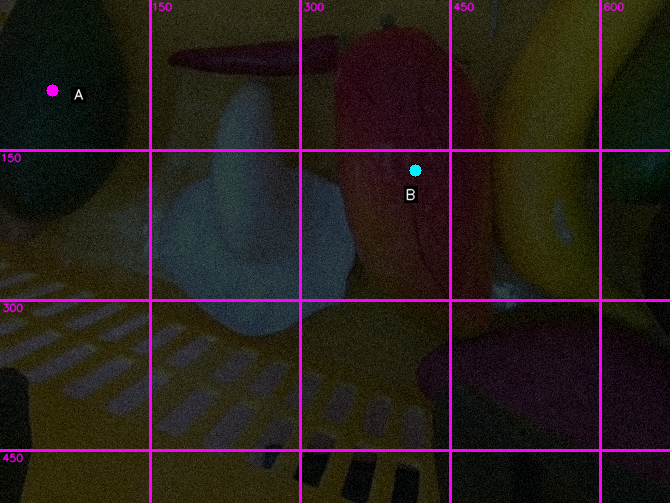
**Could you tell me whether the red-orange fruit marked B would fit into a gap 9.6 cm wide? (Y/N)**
Y

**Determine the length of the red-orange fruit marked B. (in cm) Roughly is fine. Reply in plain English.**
9 cm, roughly.

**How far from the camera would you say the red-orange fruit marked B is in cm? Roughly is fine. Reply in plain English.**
Around 23 cm.

